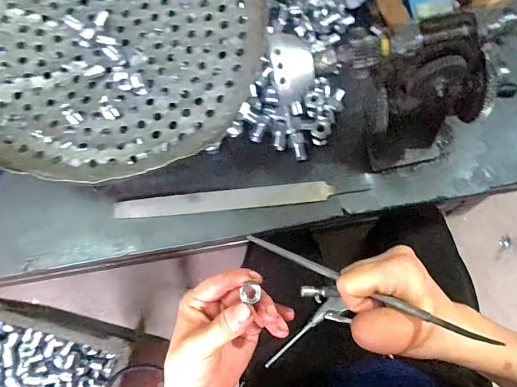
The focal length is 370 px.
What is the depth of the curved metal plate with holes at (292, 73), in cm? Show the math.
Edges: (278, 33), (290, 104)
Physical span: about 5.6 cm
Span in the image = sqrt((290 - 278)^2 + (104 - 33)^2) = 72 px
Distance from the camera = focal length * physical span / span in the image = 370 * 5.6 / 72 = 28.8 cm
